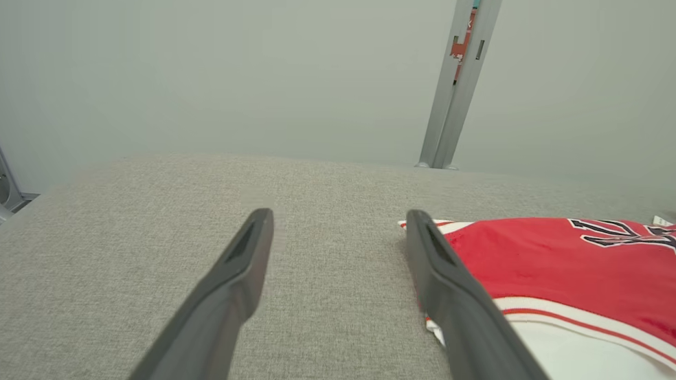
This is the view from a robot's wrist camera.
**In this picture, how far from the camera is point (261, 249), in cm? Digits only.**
8.9

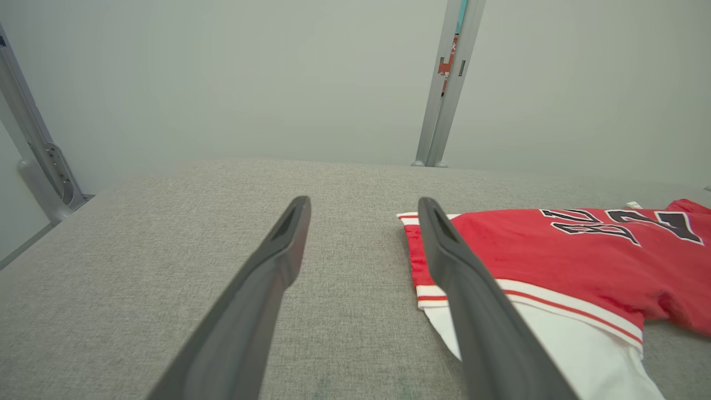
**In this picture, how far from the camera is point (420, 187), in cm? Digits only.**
35.9

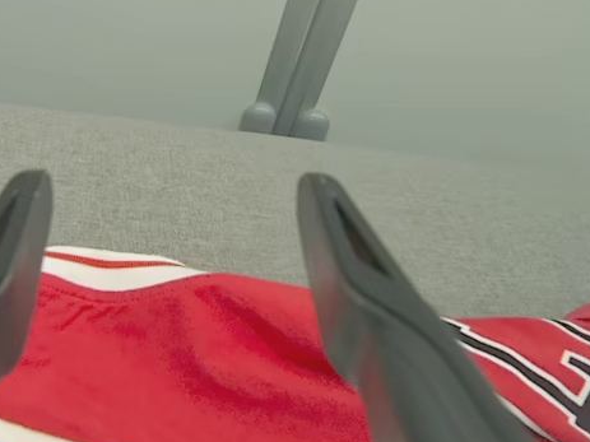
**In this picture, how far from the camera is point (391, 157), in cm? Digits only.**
45.9

